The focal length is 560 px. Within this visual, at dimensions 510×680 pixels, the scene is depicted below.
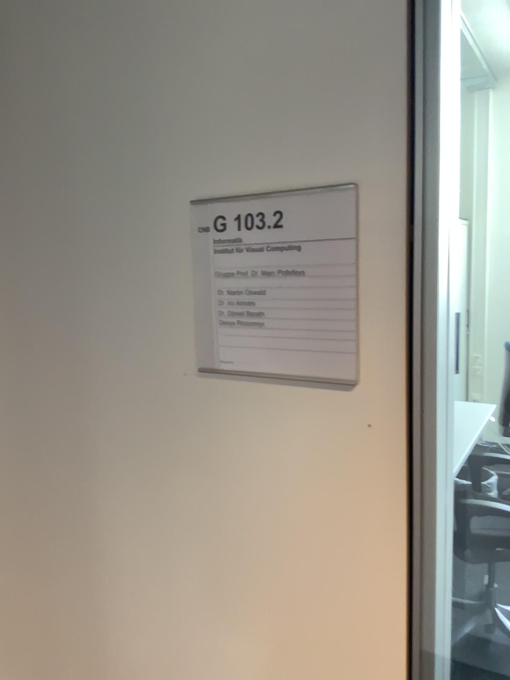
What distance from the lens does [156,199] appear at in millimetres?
725

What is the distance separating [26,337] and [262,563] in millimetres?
503

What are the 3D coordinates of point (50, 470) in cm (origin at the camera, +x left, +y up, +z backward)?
(33, -22, -91)

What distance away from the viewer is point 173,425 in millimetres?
761

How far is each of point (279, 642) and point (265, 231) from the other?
516 millimetres

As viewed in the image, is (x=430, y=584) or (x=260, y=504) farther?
(x=260, y=504)

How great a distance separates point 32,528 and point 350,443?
61 centimetres

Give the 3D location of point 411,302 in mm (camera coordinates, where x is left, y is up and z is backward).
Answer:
(-162, 30, -578)

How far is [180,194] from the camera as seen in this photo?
2.31ft

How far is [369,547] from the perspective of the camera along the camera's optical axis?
0.64m

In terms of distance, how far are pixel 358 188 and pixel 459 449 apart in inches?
66.3

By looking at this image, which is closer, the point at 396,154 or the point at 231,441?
the point at 396,154

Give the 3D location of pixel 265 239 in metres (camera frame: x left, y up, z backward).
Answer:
(-0.01, 0.11, -0.65)

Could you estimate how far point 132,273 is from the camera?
2.50ft

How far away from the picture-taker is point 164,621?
81 centimetres

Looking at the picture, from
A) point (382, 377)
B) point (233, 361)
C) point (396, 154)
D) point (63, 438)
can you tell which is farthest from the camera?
point (63, 438)

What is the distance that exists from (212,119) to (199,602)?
63 cm

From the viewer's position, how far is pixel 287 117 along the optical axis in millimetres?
620

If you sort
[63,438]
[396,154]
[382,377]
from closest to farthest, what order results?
[396,154]
[382,377]
[63,438]

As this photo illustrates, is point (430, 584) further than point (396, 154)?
Yes

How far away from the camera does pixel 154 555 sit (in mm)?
809

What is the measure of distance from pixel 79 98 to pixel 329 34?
0.37 meters

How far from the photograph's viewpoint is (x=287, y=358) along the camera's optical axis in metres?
0.65
